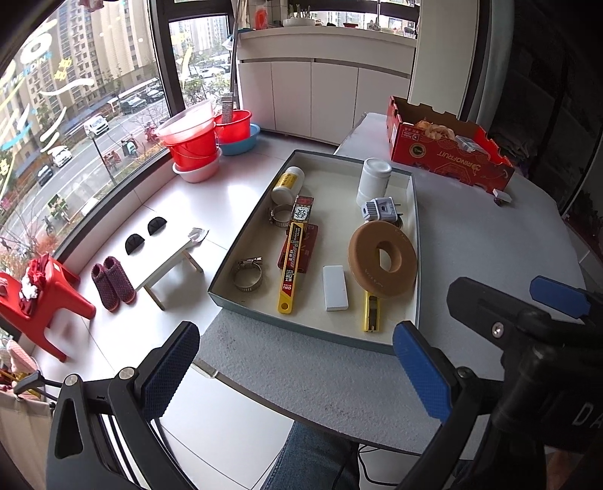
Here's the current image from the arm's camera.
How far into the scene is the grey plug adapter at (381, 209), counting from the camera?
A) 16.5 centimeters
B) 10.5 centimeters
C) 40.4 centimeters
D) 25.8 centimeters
D

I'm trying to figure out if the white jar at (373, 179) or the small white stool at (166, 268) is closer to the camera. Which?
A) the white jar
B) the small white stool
A

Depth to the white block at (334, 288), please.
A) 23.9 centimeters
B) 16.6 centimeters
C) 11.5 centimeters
A

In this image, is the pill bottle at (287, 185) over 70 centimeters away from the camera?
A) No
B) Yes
A

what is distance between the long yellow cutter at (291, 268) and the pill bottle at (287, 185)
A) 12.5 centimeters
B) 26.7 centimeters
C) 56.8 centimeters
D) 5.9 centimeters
A

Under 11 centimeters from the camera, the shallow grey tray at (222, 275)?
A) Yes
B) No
B

